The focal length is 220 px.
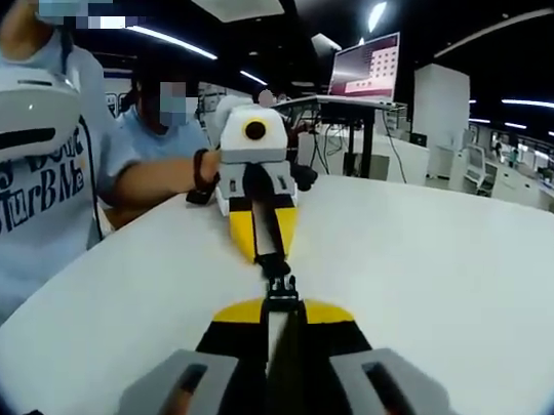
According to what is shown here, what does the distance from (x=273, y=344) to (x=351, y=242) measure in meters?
0.136

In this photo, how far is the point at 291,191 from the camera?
0.232 m

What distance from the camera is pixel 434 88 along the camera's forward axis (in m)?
2.985

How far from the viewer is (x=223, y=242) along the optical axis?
8.21 inches

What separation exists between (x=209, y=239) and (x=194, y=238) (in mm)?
18

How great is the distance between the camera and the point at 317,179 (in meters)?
0.422

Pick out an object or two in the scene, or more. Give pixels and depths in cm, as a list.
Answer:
- white table (448,271): 14.8 cm

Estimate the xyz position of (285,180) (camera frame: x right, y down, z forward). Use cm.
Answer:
(1.0, -3.0, 24.4)

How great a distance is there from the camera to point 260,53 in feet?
12.700

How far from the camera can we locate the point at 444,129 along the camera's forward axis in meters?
3.114

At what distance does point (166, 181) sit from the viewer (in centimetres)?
33.5

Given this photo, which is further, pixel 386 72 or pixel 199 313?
pixel 386 72

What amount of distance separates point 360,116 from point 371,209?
0.434 m

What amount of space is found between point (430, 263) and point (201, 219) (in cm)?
25.9

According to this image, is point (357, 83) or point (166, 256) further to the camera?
point (357, 83)

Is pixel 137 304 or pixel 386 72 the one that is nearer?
pixel 137 304

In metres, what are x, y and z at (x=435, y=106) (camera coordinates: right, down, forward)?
(3.165, -2.056, 3.122)

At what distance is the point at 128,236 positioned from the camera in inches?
8.32
